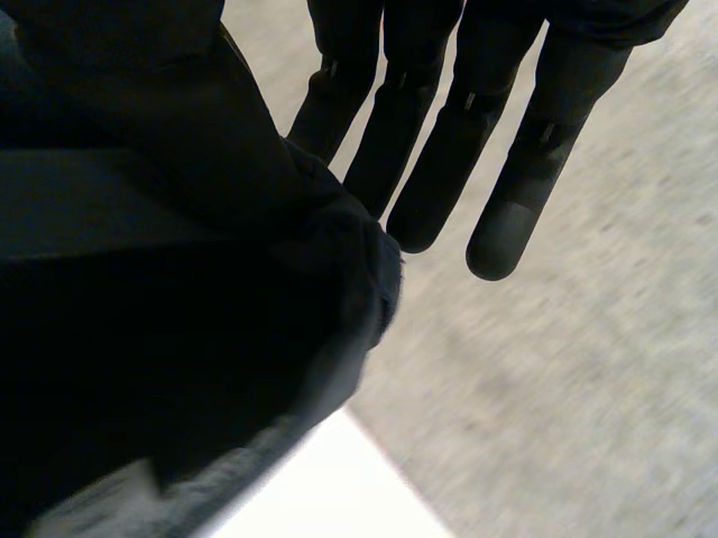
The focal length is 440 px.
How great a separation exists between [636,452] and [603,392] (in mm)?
71

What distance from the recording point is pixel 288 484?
1.256ft

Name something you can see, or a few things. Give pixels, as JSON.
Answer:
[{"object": "cloth", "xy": [147, 337]}]

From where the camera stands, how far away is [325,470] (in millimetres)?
429

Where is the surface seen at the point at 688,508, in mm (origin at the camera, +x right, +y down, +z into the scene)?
(351, 256, 462)

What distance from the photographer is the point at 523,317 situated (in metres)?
0.499

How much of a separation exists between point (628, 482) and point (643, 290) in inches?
8.21

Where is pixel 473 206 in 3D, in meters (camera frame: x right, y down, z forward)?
(0.137, -0.068, 0.510)

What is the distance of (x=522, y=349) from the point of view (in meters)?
0.499

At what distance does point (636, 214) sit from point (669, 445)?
24.9cm

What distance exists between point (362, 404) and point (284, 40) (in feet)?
1.500

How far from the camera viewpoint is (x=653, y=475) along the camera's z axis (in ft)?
1.538

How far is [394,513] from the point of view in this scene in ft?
1.531

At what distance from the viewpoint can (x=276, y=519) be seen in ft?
1.140

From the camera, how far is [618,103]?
0.475 meters
